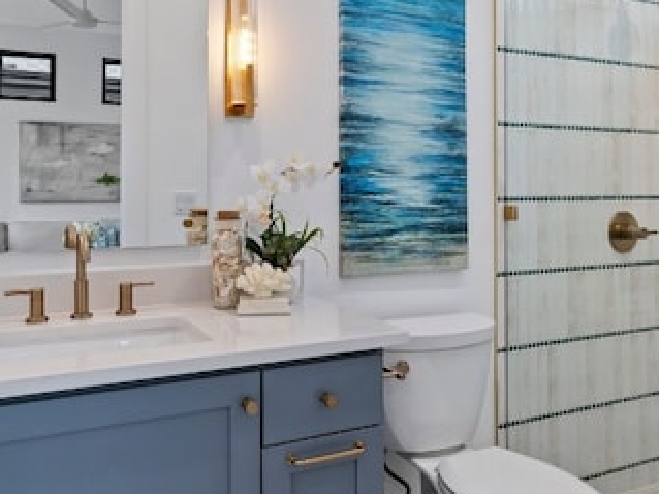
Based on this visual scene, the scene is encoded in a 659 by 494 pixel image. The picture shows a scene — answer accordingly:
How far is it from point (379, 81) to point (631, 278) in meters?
1.02

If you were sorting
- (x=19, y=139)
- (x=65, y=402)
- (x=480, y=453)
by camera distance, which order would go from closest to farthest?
(x=65, y=402)
(x=19, y=139)
(x=480, y=453)

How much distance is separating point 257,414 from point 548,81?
5.09 ft

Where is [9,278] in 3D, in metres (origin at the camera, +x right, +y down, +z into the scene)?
(-0.78, 0.07, 1.60)

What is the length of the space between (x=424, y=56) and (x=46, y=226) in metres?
1.26

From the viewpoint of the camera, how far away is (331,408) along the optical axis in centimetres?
144

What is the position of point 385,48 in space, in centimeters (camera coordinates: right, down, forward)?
(17, -62, 205)

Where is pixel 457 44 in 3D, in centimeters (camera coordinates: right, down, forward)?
(42, -68, 218)

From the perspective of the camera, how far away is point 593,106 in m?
2.16

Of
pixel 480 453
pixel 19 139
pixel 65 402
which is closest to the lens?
pixel 65 402

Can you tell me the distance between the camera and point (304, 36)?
1933mm

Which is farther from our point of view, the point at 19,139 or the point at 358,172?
the point at 358,172

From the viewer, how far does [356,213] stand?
6.69 feet

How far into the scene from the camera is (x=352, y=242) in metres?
2.04

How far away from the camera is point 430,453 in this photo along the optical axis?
1.92 meters

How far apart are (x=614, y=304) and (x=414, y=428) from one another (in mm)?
821

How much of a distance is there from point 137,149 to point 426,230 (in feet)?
3.12

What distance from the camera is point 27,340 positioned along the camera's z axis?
150cm

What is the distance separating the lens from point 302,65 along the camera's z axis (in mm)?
1937

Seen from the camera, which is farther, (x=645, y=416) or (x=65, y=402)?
(x=645, y=416)

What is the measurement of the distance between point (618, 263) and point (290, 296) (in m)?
1.11

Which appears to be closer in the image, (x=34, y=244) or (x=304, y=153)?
(x=34, y=244)

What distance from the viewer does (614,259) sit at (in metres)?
2.19
